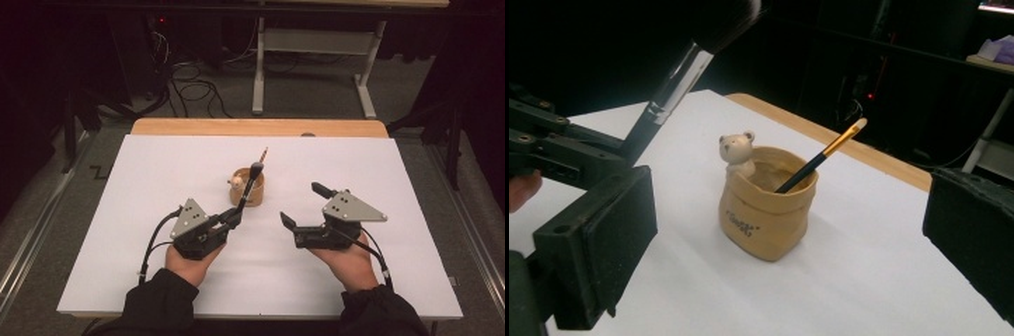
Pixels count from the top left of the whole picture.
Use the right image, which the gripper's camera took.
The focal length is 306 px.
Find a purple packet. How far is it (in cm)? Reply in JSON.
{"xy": [1009, 48], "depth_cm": 95.1}
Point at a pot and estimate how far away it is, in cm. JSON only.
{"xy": [767, 216], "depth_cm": 24.2}
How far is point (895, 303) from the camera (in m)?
0.249
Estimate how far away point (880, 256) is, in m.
0.291
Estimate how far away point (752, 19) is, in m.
0.139
